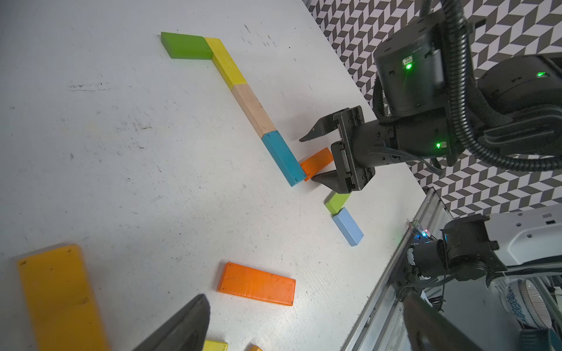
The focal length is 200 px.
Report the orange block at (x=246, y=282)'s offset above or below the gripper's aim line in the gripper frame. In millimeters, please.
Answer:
102 millimeters down
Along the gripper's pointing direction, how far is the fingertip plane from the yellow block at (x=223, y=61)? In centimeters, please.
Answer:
approximately 31.7 centimeters
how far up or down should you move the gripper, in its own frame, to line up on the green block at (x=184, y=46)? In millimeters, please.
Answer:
130 millimeters up
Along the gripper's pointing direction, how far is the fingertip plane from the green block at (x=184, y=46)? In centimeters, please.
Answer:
approximately 28.7 centimeters
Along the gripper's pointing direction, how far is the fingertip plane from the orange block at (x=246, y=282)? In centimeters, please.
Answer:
approximately 9.0 centimeters
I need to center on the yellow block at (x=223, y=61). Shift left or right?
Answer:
left
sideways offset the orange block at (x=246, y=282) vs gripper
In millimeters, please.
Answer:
56 millimeters left
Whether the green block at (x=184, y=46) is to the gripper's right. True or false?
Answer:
false
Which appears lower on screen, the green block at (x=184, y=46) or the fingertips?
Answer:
the fingertips
